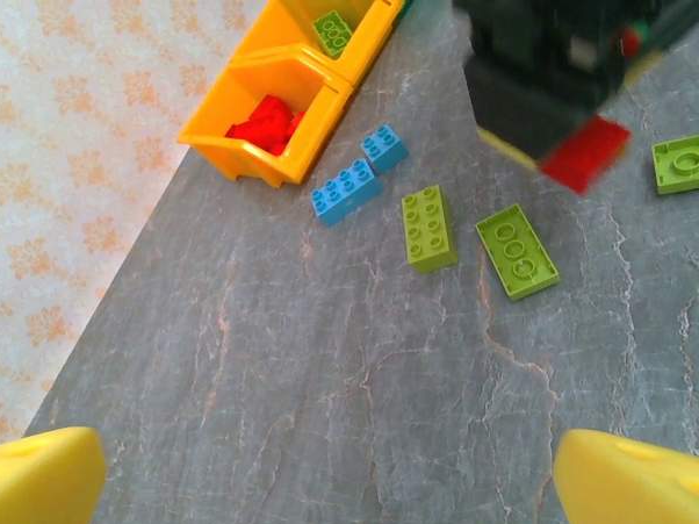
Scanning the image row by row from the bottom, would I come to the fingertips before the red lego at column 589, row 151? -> Yes.
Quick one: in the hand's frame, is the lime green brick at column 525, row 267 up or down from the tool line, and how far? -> You'd move 4.9 cm down.
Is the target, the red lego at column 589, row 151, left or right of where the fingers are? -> That's right.
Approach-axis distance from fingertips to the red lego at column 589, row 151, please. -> Roughly 14.8 cm.
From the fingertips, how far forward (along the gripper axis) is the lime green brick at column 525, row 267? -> Around 20.1 cm to go.
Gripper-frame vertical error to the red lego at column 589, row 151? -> It's 3.4 cm up in the gripper's frame.
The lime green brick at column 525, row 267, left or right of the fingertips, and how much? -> That's 12.7 cm to the right.
